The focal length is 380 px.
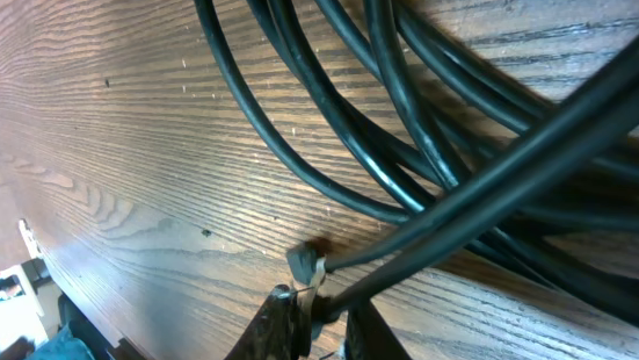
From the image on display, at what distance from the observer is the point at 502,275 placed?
87 millimetres

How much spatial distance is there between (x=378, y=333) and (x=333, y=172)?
53mm

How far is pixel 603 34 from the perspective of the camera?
2.32 inches

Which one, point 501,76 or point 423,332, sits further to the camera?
point 423,332

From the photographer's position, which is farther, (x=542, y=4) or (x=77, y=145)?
(x=77, y=145)

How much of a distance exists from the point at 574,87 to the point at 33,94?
38.6 centimetres

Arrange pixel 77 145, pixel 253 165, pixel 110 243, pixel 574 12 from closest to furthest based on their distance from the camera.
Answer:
pixel 574 12
pixel 253 165
pixel 77 145
pixel 110 243

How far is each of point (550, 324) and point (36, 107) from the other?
1.293 feet

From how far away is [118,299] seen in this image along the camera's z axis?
380mm

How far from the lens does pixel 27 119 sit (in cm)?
36.7

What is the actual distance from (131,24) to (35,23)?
143 millimetres

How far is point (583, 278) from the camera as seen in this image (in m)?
0.071

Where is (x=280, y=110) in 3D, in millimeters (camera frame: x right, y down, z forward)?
(-12, -22, 118)

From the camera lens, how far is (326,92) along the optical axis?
9.1 cm

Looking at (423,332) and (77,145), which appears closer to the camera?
(423,332)

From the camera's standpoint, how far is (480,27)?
0.232 ft

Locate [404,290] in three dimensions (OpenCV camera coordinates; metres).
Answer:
(0.025, 0.032, 0.111)

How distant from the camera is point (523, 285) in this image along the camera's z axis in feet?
0.278

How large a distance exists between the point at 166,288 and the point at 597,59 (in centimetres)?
27.0

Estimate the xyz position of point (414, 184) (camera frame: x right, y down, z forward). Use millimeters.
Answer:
(23, 1, 89)

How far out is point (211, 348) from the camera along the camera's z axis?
0.245 m

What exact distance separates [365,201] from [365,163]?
0.58 inches

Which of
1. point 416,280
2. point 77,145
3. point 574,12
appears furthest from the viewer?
point 77,145
